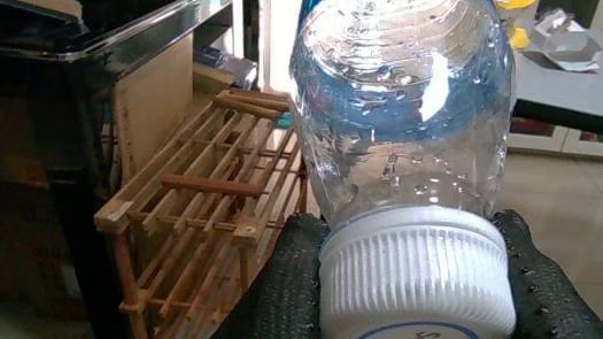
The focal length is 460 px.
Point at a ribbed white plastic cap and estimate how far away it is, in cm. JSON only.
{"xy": [415, 295], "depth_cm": 6.2}
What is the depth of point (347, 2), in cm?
10.1
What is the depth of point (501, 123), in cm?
10.2
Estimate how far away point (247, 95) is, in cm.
100.3
